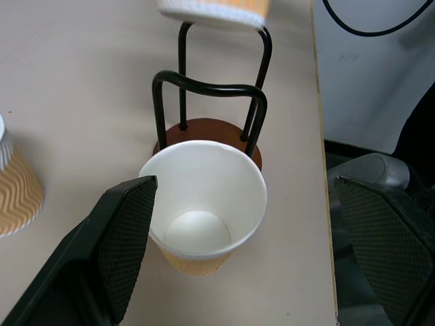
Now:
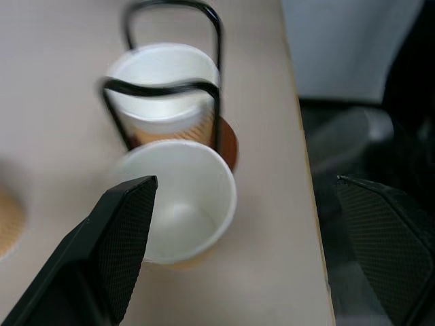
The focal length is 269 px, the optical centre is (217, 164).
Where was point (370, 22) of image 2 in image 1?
[390, 77]
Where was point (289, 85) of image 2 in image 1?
[316, 117]
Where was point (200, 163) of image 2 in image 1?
[232, 168]
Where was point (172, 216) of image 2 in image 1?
[189, 219]
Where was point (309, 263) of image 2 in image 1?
[319, 293]
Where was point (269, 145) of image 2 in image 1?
[291, 168]
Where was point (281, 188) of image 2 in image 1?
[298, 212]
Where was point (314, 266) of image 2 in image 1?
[323, 296]
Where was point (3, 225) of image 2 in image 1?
[24, 197]
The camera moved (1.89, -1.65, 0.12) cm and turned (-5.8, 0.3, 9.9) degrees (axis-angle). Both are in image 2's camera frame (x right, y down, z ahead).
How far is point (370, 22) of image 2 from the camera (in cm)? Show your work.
Match in image 1: (390, 77)
Lens distortion: small
Corrected for the turn = (390, 77) rotated by (5.8, -0.3, -9.9) degrees = (375, 16)
Shift in y = 16 - 22 = -6 px, too small to triangulate
Estimated depth ≈ 84.7 cm
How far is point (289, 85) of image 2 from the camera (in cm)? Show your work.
Match in image 1: (316, 117)
Lens distortion: small
Corrected for the turn = (316, 117) rotated by (5.8, -0.3, -9.9) degrees = (305, 72)
Shift in x = 305 - 289 = 16 px
Pixels from centre = 305 - 217 = 88 px
Depth = (focal length * move right - pixels from centre * move ahead) / shift = (269 * 1.89 - 88 * 0.12) / 16 = (508.41 - 10.56) / 16 = 497.85 / 16 = 31.1 cm
